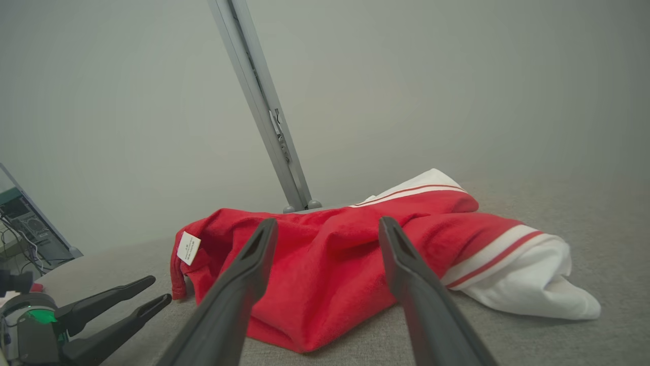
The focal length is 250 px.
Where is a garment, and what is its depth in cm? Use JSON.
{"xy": [334, 264], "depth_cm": 21.0}
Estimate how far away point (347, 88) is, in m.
0.557
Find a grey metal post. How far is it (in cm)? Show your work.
Pixel: (264, 112)
Endpoints: (250, 108), (278, 97)
Size in pixels = √((278 - 250)² + (108 - 97)²) = 30 px
Real size ≈ 7.5 cm
Depth = focal length · real size / size in pixels = 250 · 7.5 / 30 = 62.5 cm
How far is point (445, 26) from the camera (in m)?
0.477
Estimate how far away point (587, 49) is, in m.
0.451
